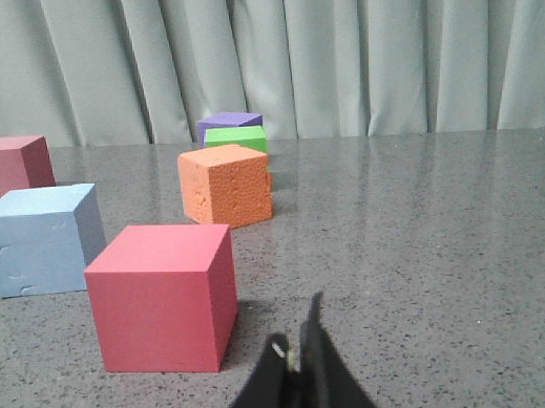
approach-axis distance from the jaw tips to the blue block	22.4 cm
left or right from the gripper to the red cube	Left
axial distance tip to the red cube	12.8 cm
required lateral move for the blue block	Left
